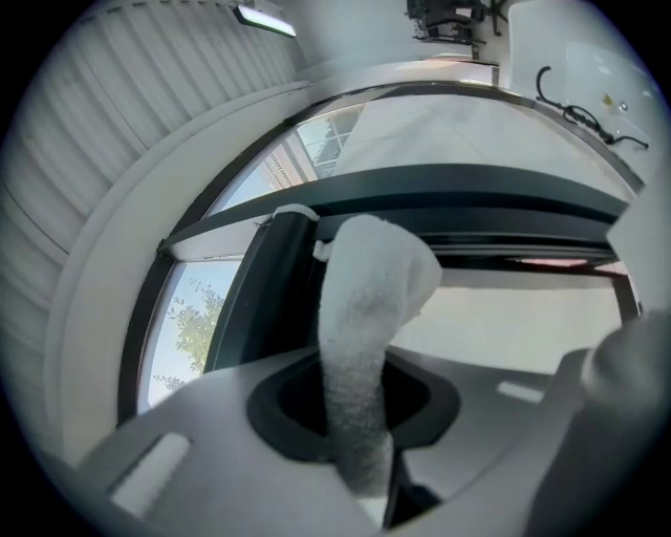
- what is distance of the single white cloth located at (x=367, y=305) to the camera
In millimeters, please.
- 82mm
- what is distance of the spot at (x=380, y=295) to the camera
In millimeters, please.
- 84mm
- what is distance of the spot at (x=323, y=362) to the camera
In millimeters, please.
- 79mm
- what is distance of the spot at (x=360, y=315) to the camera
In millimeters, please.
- 81mm
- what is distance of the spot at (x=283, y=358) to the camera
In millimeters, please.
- 78mm
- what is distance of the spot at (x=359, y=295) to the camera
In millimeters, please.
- 83mm
